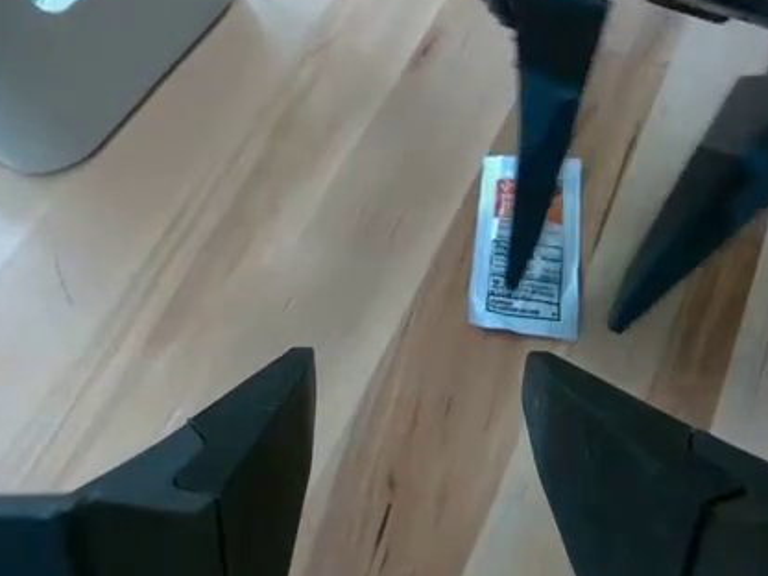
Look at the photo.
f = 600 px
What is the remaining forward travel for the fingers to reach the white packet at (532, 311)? roughly 0.068m
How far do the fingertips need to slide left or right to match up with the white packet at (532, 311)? 0.036m to the right
